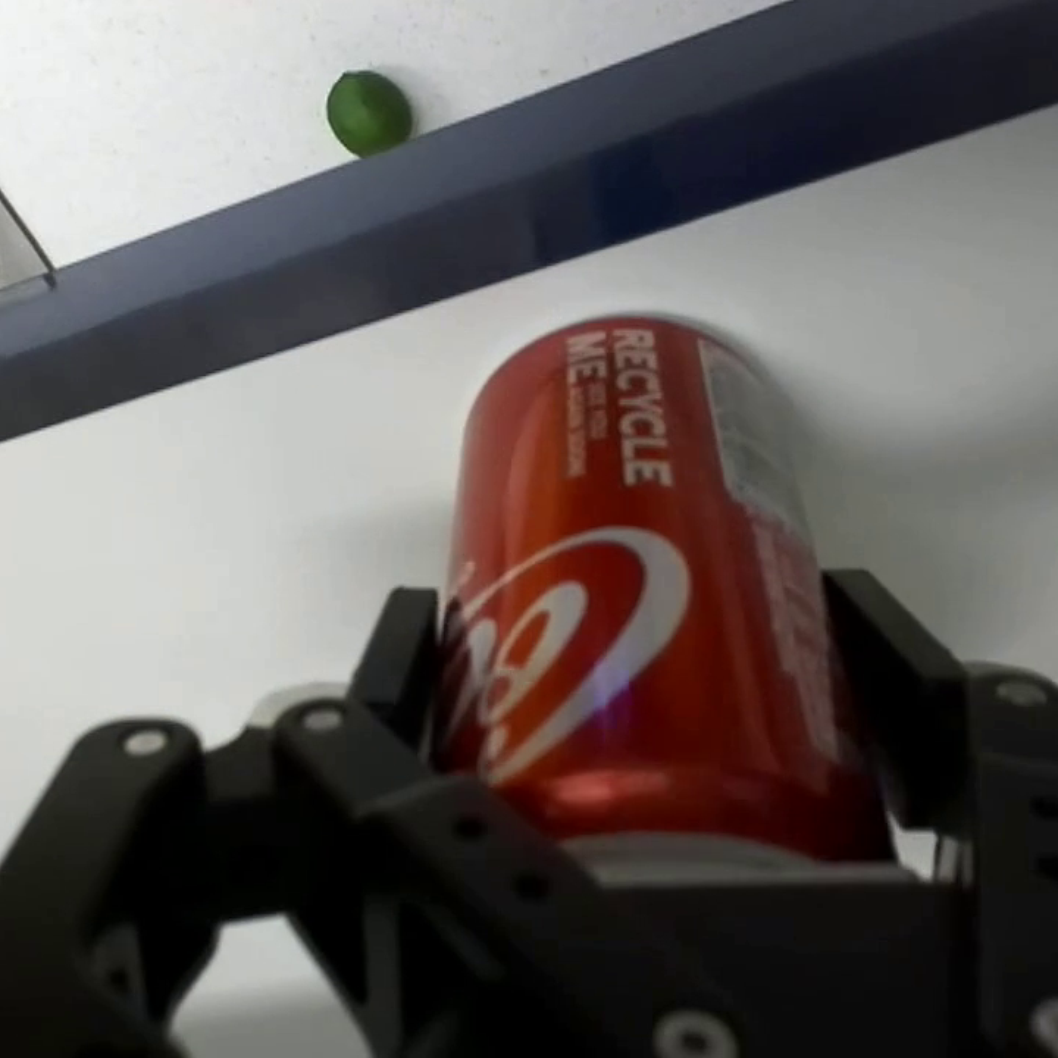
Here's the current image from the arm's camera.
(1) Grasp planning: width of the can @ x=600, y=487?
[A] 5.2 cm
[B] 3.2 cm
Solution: [A]
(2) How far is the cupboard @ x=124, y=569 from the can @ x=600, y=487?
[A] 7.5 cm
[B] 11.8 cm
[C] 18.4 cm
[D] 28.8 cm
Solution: [B]
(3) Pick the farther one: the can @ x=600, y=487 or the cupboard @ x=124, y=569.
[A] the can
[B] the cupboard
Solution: [B]
